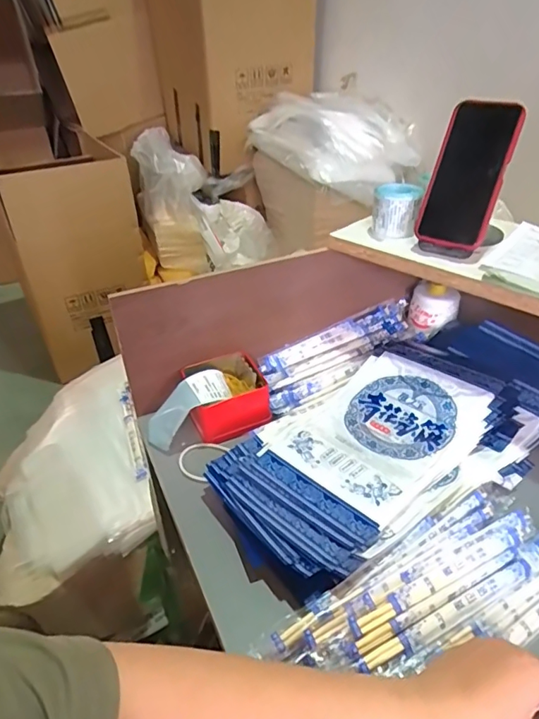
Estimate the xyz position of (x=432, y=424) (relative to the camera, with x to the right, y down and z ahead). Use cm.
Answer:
(18.7, 7.5, 57.2)

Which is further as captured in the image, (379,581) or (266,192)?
(266,192)

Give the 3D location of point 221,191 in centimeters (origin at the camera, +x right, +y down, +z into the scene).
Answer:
(-16.5, -57.1, 169.8)

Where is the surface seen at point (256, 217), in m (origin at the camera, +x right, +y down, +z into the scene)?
(-0.042, -0.457, 1.608)

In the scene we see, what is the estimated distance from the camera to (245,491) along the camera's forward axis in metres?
0.515

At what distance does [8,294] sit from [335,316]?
2.037 m

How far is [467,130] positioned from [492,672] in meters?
0.541

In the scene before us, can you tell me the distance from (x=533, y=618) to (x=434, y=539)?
10.0cm

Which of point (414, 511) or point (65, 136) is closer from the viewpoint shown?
point (414, 511)

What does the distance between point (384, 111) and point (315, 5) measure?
387mm

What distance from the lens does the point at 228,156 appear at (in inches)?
63.93

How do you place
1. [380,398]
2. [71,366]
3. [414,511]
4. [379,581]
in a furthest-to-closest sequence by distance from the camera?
[71,366], [380,398], [414,511], [379,581]

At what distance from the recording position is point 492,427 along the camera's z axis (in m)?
0.559

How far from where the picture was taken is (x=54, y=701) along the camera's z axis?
0.254 meters

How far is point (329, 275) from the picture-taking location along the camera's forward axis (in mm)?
707

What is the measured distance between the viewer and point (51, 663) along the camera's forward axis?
0.893 ft

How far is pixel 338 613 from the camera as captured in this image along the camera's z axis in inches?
16.17

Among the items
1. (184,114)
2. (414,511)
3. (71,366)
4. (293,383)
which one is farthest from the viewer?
(71,366)

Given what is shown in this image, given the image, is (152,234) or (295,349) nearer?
(295,349)

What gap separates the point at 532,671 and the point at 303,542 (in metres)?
0.196

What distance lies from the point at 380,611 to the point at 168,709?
0.628ft

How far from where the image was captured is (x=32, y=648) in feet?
0.899

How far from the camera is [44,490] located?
34.67 inches
